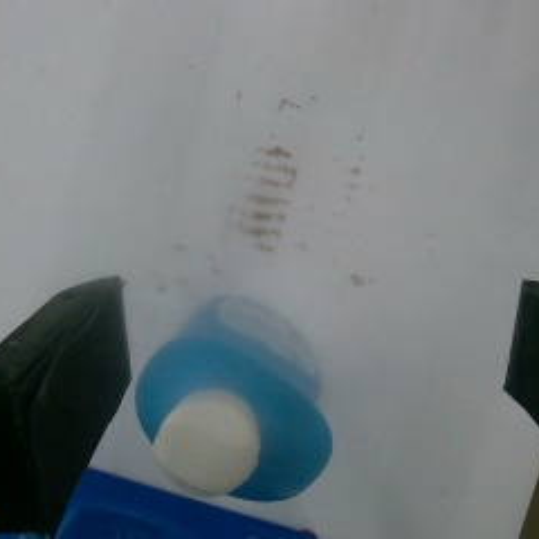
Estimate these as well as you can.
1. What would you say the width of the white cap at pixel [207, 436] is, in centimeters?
3.3 centimeters.
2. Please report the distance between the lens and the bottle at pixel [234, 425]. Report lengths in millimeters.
156 millimeters.
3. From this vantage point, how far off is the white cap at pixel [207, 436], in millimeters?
151 millimeters.
